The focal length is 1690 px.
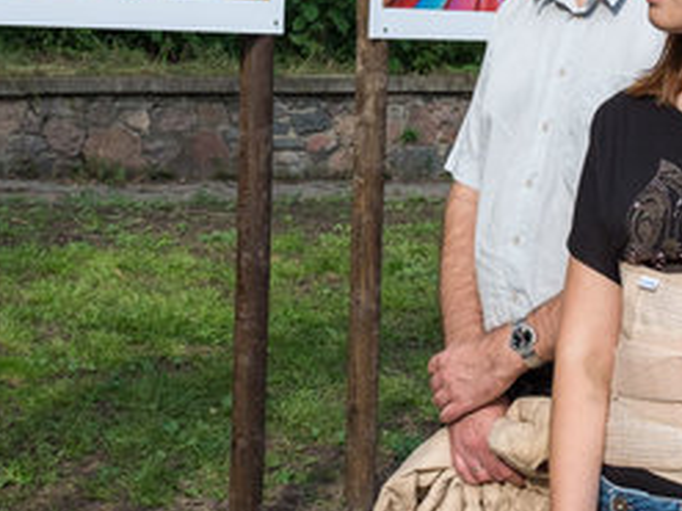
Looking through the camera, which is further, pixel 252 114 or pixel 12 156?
pixel 12 156

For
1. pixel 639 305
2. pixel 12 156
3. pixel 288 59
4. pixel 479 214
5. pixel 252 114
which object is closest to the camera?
pixel 639 305

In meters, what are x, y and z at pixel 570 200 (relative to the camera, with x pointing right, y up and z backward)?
(0.38, 0.09, -2.80)

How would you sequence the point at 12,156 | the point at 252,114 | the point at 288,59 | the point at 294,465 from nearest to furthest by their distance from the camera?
the point at 252,114
the point at 294,465
the point at 12,156
the point at 288,59

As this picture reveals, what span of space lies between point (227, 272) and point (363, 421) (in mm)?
3509

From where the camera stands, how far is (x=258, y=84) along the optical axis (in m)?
4.72

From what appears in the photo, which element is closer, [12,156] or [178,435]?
[178,435]

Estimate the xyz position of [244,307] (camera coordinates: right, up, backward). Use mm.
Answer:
(-273, -146, -4785)

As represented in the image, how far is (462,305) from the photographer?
9.56 feet

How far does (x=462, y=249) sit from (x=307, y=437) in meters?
3.09

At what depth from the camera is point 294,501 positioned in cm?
525

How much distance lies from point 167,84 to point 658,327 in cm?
995

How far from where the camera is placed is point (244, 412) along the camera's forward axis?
4762 mm

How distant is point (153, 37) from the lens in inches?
548

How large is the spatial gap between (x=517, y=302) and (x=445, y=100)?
11.0 metres

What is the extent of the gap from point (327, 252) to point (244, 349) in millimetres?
4498

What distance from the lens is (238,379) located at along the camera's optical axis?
4.79 m

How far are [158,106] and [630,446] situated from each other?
999 centimetres

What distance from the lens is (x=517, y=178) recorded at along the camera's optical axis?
2.83 m

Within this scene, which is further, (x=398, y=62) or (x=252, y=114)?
(x=398, y=62)

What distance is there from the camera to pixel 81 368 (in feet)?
21.4

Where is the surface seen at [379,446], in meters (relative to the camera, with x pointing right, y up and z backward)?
(0.13, -0.64, -5.83)

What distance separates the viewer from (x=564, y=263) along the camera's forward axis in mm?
2793
